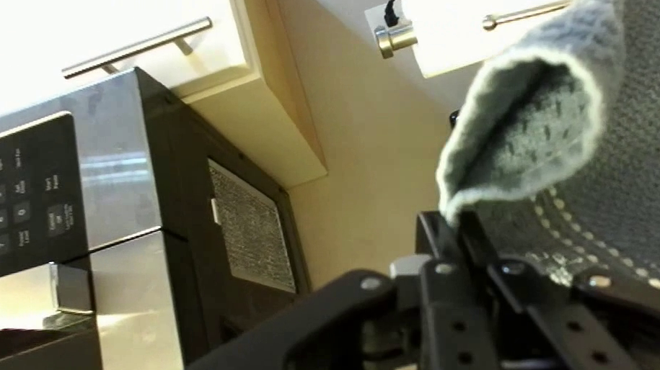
[request] At what distance from the camera does the point at (657, 32) appear?
A: 14.7 centimetres
B: 8.0 centimetres
[reply] A
[request] What's the depth of the microwave seen at (122, 178) in this frame?
A: 382.4 centimetres
B: 42.2 centimetres
C: 183.5 centimetres
D: 88.0 centimetres
[reply] B
[request] Estimate depth: the point at (27, 284).
A: 36.2 centimetres
B: 21.3 centimetres
[reply] A
